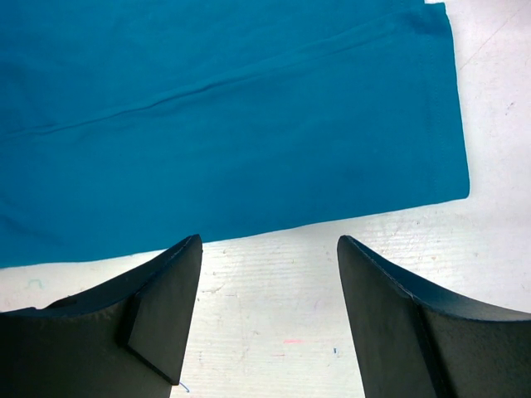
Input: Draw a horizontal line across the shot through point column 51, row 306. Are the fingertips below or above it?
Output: The fingertips appear above point column 51, row 306 in the shot.
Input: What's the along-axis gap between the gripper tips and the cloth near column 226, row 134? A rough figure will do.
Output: Something like 11 centimetres.
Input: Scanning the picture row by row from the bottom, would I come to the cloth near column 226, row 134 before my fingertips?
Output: No.
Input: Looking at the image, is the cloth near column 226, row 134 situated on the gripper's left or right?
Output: That's left.
